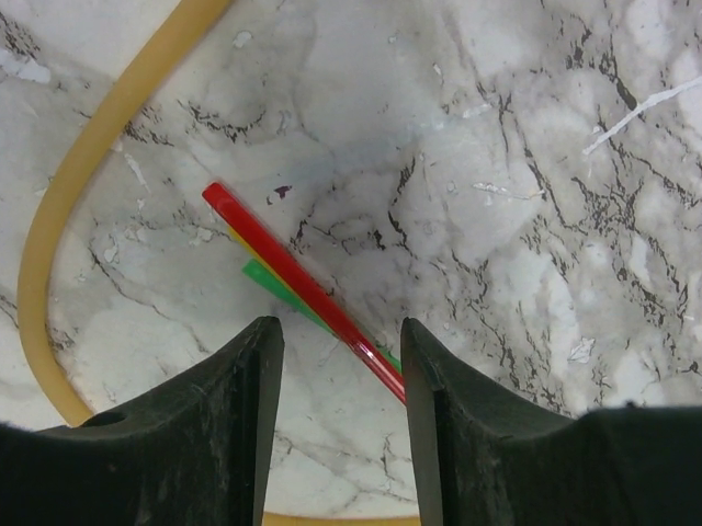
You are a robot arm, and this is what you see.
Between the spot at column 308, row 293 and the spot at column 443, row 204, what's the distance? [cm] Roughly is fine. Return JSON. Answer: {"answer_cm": 5}
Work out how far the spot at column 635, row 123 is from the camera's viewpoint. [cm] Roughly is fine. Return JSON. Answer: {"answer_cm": 12}
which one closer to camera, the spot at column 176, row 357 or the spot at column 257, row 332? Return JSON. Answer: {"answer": "spot at column 257, row 332"}
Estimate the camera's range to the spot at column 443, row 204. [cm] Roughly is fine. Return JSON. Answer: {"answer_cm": 13}
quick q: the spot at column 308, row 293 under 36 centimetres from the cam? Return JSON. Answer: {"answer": true}
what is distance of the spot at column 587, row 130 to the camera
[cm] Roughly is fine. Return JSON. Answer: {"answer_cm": 12}
